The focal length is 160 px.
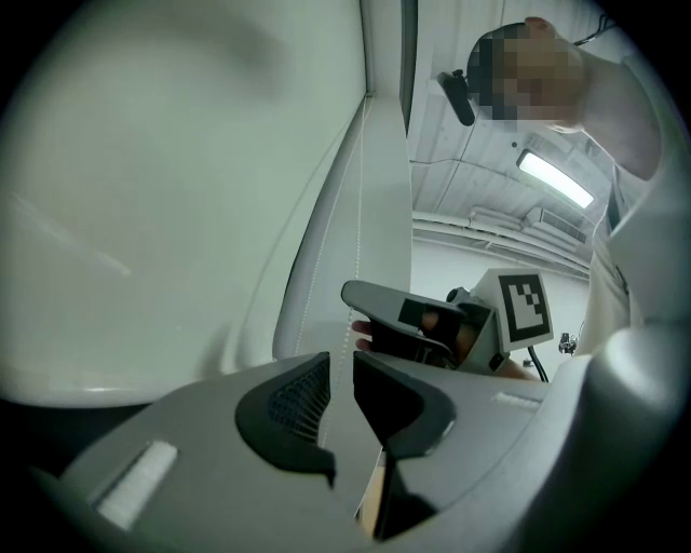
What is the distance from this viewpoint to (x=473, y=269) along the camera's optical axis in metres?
1.79

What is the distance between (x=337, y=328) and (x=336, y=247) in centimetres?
15.5

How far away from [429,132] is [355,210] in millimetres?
1456

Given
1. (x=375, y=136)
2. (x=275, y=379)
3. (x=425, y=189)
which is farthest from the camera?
(x=425, y=189)

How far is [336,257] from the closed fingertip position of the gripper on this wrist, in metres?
0.22

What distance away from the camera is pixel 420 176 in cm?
146.4

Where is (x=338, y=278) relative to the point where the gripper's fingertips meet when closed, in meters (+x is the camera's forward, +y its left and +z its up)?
(0.188, 0.016, 0.048)

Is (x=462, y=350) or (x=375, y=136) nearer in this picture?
(x=462, y=350)

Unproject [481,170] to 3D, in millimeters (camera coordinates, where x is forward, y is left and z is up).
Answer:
(1153, -1362, 1036)

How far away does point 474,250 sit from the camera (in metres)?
1.81

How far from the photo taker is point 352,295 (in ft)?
0.51

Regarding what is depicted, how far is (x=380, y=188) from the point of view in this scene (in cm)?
36.9

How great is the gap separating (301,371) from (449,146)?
72.89 inches

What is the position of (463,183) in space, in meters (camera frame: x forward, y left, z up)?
(1.358, -1.279, 0.974)

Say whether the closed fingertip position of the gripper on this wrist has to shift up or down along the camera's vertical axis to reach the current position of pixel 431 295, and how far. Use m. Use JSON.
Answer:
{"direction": "down", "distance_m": 0.183}

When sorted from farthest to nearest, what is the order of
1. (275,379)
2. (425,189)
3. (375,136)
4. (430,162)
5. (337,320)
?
(425,189) > (430,162) > (375,136) > (337,320) > (275,379)

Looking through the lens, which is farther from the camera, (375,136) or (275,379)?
(375,136)

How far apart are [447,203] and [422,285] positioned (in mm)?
1037

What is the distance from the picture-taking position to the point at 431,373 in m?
0.07

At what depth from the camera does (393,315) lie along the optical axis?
0.13 meters

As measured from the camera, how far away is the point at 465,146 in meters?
1.02

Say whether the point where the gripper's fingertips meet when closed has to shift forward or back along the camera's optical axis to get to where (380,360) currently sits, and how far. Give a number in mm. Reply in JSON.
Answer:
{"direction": "back", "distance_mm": 24}

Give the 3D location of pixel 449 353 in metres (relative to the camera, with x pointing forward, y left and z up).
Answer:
(0.116, -0.091, -0.067)

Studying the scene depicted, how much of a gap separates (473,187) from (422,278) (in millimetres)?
1178

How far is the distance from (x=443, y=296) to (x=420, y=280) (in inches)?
13.21

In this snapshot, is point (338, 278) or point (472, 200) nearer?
point (338, 278)

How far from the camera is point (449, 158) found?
1183 millimetres
